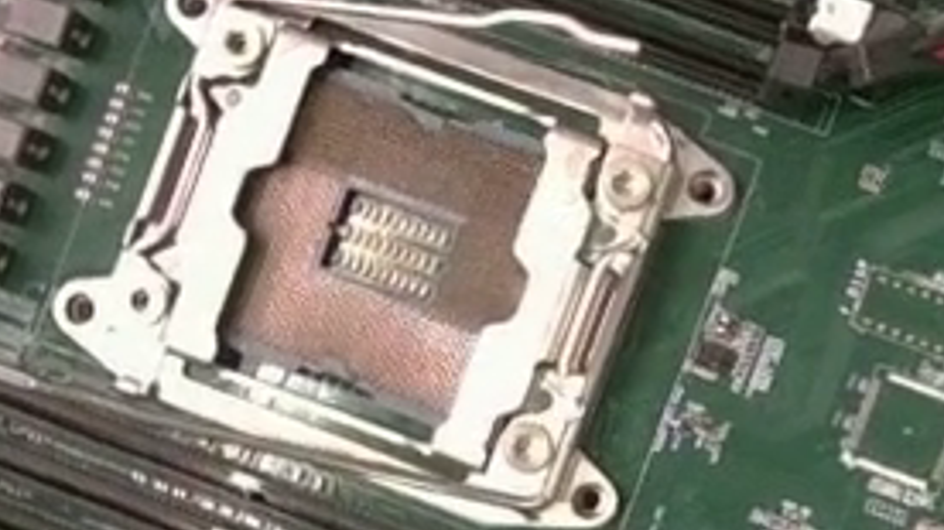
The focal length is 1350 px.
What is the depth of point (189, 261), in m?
0.227
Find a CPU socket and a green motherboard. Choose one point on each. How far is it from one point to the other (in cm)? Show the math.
CPU socket: pixel (388, 251), depth ≈ 23.0 cm
Green motherboard: pixel (904, 439), depth ≈ 22.7 cm
Difference in the image plane ≈ 9.3 cm
Depth difference = 23.0 − 22.7 = 0.3 cm
Straight-line distance = √(difference in the image plane² + depth difference²) = √(9.3² + 0.3²) = 9.3 cm
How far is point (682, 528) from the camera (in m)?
0.229
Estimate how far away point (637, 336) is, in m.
0.229
